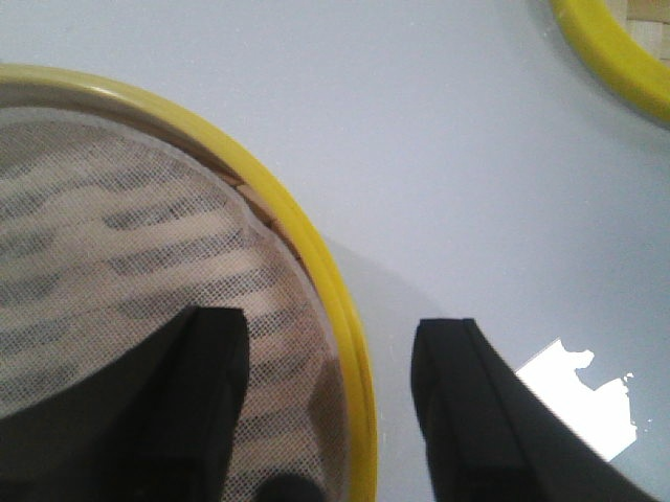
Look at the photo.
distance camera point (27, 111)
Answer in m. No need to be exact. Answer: About 0.17 meters.
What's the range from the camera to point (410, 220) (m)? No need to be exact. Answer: Approximately 0.26 meters.
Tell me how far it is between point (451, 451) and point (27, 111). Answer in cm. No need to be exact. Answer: About 17 centimeters apart.
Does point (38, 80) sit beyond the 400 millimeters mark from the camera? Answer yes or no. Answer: no
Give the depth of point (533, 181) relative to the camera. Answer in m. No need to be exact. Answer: Maybe 0.27 meters.
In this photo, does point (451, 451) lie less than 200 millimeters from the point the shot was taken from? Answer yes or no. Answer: yes
